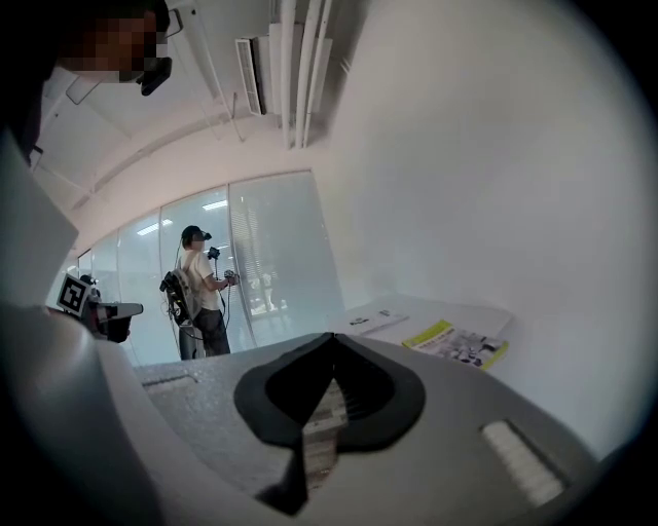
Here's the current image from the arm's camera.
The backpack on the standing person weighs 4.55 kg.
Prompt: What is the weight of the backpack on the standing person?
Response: The backpack weighs 4.55 kg.

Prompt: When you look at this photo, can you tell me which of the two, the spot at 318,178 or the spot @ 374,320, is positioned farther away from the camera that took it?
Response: The spot at 318,178.

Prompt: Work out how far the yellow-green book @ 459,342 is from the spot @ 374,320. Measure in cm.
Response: ~39 centimeters.

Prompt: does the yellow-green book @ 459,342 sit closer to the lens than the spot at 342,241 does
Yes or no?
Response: Yes.

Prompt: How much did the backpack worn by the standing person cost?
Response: The photo doesn't show what the backpack cost, so I can't tell.

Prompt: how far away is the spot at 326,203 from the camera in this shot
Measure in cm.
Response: ~174 centimeters.

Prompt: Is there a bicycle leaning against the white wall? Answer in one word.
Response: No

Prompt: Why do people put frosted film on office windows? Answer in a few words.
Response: For more privacy

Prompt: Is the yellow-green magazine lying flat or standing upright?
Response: It is lying flat.

